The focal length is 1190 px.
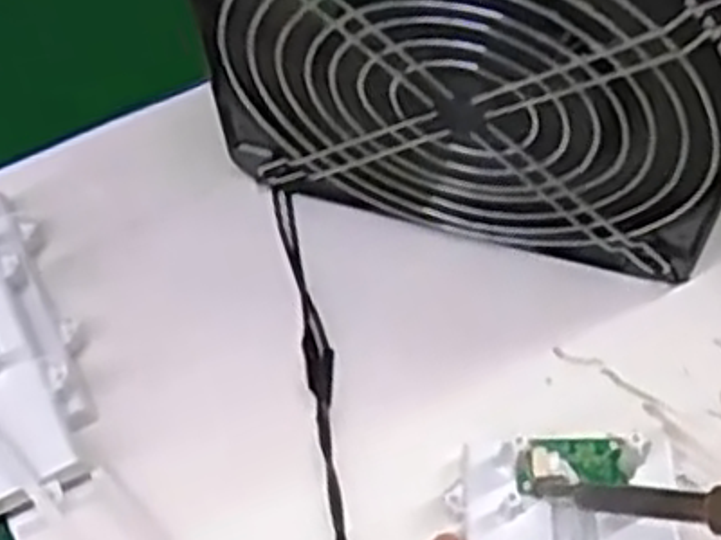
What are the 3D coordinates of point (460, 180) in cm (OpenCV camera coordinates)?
(2.9, -2.6, 34.4)

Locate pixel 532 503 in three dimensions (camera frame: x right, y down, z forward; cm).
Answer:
(4.8, 6.4, 32.9)

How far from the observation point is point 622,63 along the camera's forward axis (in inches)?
10.96

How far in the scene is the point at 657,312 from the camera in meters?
0.369

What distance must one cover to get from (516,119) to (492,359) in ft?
0.278

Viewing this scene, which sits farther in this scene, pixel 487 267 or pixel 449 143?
pixel 487 267

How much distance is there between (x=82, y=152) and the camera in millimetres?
403

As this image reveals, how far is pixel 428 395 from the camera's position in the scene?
360mm

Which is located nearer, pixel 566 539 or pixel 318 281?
pixel 566 539

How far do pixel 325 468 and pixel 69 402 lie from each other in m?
0.076

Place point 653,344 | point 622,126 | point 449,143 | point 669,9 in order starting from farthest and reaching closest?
1. point 653,344
2. point 449,143
3. point 622,126
4. point 669,9

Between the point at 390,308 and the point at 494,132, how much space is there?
0.076 m

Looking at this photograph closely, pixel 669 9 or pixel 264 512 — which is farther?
pixel 264 512

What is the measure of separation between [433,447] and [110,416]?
0.095 meters

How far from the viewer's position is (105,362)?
14.50 inches

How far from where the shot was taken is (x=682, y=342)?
1.196 feet

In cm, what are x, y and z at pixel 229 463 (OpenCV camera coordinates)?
(-3.7, 5.6, 34.9)

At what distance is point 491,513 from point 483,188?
0.092 meters

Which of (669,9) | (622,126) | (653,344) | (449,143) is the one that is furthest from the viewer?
(653,344)

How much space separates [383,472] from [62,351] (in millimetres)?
100

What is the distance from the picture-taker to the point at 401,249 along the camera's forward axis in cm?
38.3

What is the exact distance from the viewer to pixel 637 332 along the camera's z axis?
0.367 m

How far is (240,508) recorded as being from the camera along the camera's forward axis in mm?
343
